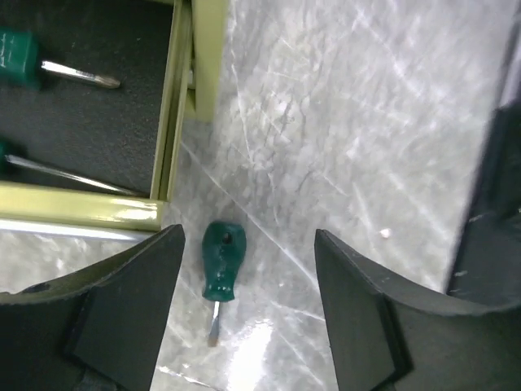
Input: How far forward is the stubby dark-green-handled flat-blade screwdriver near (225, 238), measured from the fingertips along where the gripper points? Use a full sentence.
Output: The stubby dark-green-handled flat-blade screwdriver near (225, 238) lies ahead of the gripper tips, along the gripper axis, by 44 mm.
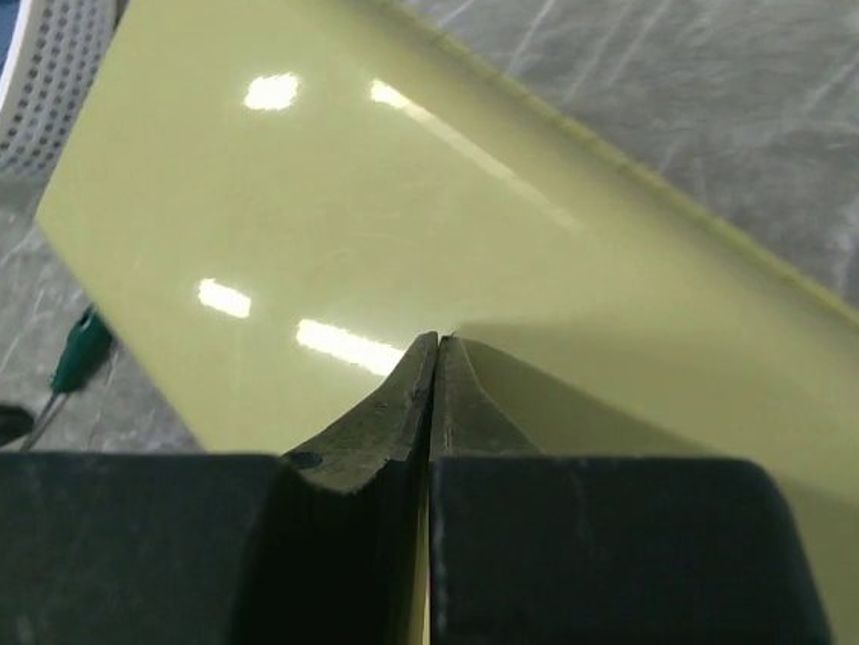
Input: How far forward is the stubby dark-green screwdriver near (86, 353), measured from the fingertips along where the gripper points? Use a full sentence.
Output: The stubby dark-green screwdriver near (86, 353) lies ahead of the gripper tips, along the gripper axis, by 163 mm.
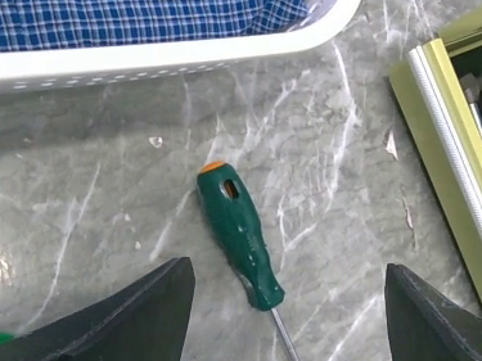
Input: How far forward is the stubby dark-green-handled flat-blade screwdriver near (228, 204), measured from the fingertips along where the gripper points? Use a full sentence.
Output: The stubby dark-green-handled flat-blade screwdriver near (228, 204) lies ahead of the gripper tips, along the gripper axis, by 96 mm.
